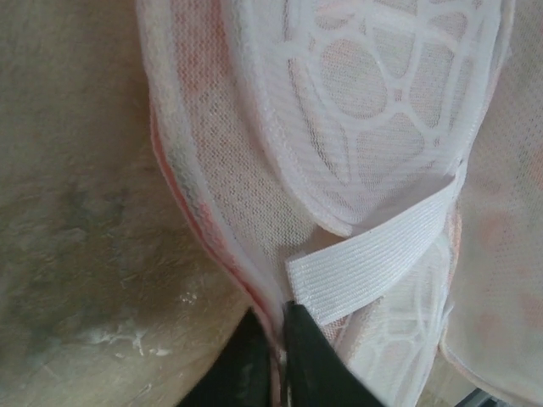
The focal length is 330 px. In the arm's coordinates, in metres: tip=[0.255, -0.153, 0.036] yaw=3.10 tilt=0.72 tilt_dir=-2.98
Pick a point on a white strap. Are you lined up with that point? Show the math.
White strap: at (342, 277)
Where the gripper would land if it went straight down: (226, 284)
Gap right in the picture ≈ 0.024 m
Gap up in the picture ≈ 0.006 m
Picture right, in the arm's axes = (cos(yaw), sin(yaw)) = (cos(3.10), sin(3.10)) = (-0.999, 0.042)
Picture up, in the arm's axes = (-sin(yaw), cos(yaw)) = (-0.042, -0.999)
Move = gap right × picture right + gap up × picture up = 0.024 × (-0.999, 0.042) + 0.006 × (-0.042, -0.999) = (-0.024, -0.005) m
Goal = tip + move = (0.255, -0.153) + (-0.024, -0.005) = (0.231, -0.158) m
Length of the move = √((-0.024)² + (-0.005)²) = 0.025 m
Lined up (within 0.02 m)? 0.025 ≥ 0.02, so no
